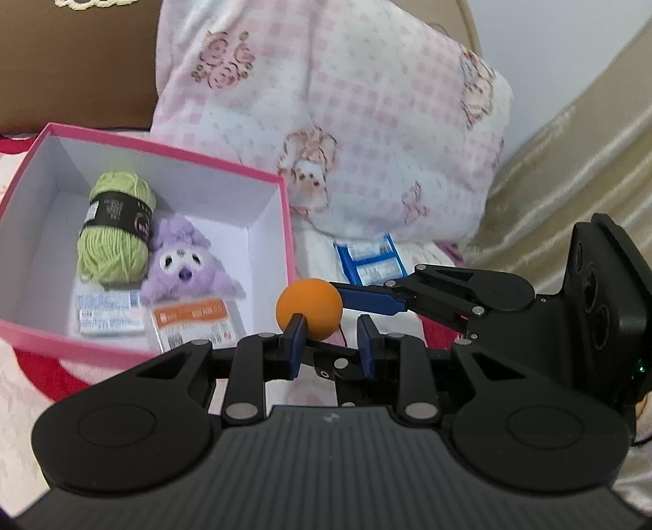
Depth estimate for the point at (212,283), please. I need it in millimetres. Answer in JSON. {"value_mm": 316}
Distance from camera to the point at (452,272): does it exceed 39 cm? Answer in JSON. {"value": false}
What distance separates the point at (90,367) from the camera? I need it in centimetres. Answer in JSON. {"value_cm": 22.0}
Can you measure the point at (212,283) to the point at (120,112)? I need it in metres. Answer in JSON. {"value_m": 0.273}
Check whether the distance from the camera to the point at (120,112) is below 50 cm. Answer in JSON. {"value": true}
